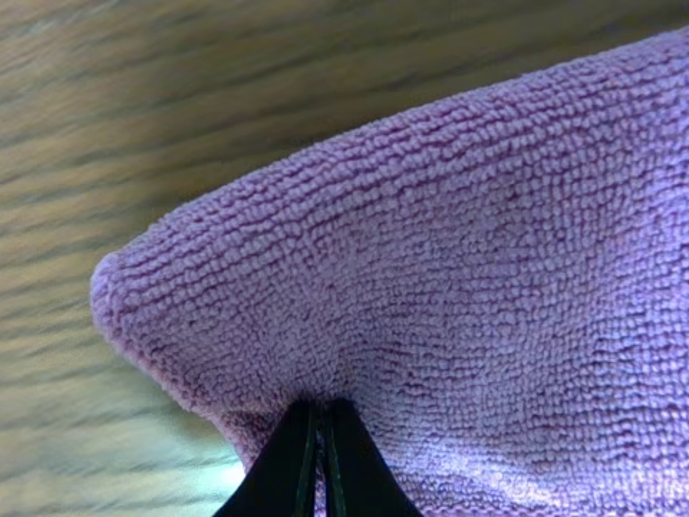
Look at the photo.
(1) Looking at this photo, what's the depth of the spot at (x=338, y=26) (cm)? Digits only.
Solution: 8.1
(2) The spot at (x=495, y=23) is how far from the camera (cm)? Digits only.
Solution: 8.1
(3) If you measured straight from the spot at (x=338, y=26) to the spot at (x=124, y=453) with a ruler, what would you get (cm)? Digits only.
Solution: 9.7
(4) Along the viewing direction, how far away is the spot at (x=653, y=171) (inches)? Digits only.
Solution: 2.9
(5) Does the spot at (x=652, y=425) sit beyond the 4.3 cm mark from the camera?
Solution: yep
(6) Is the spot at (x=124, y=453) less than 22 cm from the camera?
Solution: yep
